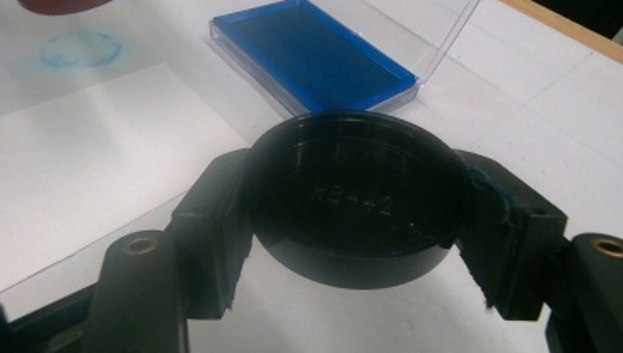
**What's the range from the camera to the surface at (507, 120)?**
0.262m.

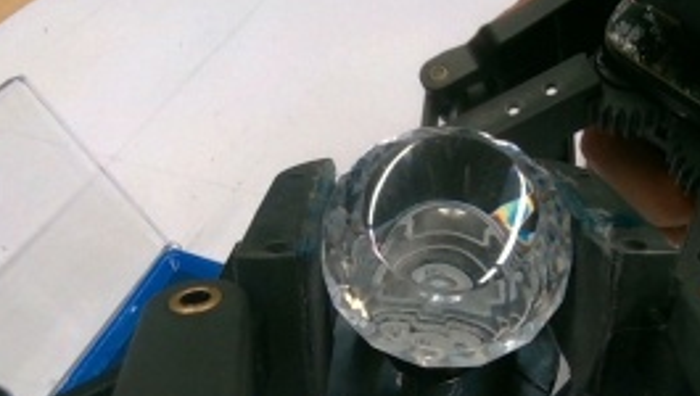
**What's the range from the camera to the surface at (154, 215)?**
0.285m.

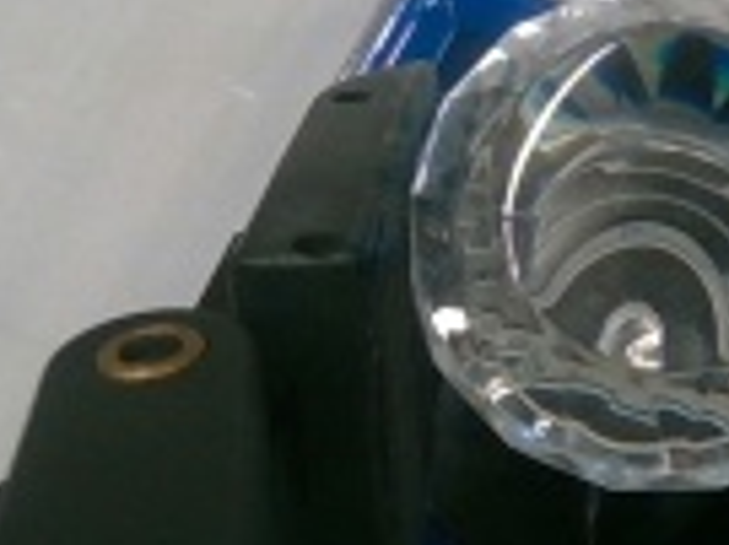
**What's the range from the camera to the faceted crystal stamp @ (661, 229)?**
0.092m.

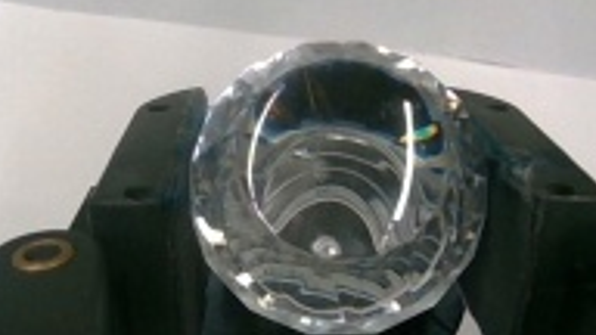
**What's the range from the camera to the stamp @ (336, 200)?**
0.094m.

